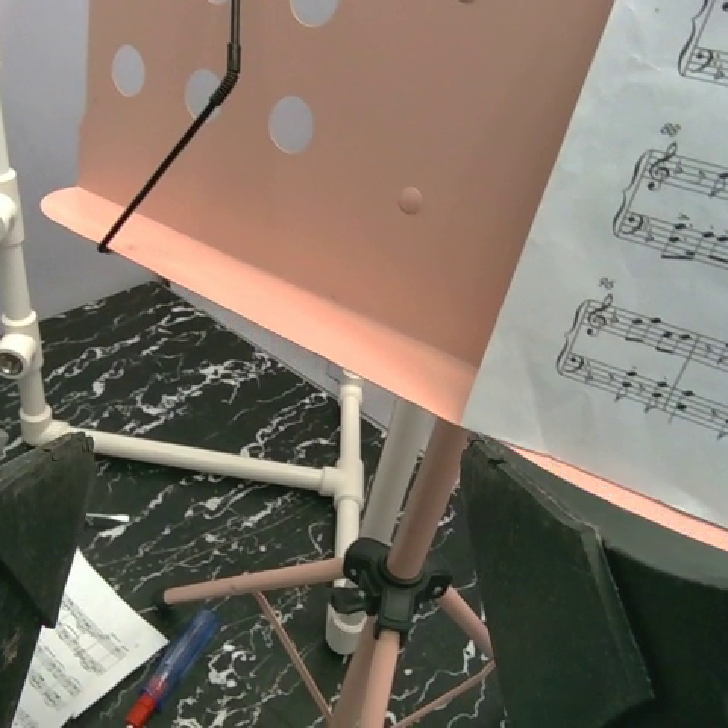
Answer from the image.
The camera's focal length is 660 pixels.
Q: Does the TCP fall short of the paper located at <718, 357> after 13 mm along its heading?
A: Yes.
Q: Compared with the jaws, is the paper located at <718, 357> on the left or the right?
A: Right.
